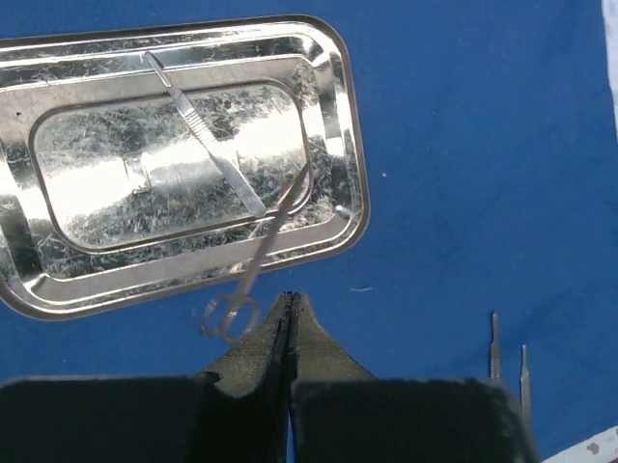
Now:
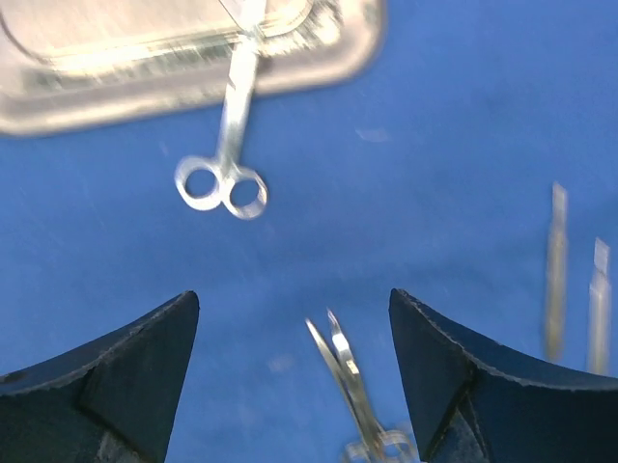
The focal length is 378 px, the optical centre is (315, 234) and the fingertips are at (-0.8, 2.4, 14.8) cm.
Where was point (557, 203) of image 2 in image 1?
[495, 325]
